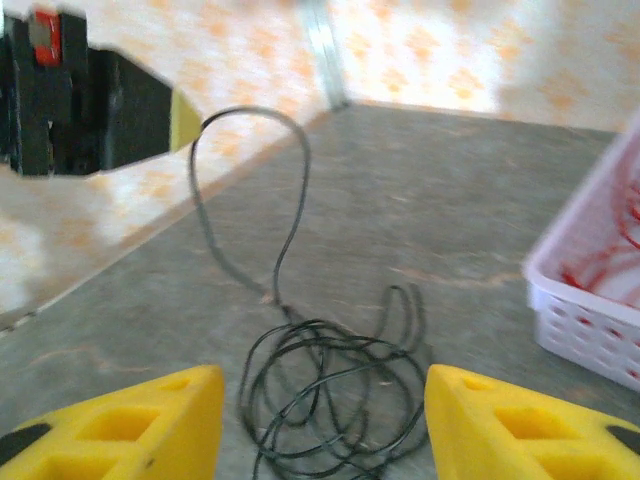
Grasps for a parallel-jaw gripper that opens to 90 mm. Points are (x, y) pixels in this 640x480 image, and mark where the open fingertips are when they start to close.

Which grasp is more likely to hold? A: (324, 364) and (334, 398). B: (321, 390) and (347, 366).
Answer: A

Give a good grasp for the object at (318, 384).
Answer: [[329, 362], [340, 394]]

